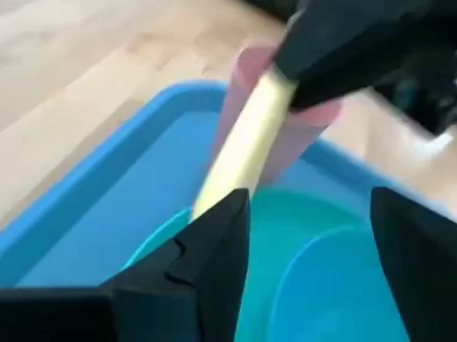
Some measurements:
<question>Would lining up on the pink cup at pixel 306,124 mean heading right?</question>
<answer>Yes.</answer>
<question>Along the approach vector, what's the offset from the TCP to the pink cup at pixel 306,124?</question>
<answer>Estimated 13.4 centimeters.</answer>
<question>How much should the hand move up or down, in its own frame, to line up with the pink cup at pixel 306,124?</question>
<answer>It's 2.2 centimeters down in the gripper's frame.</answer>
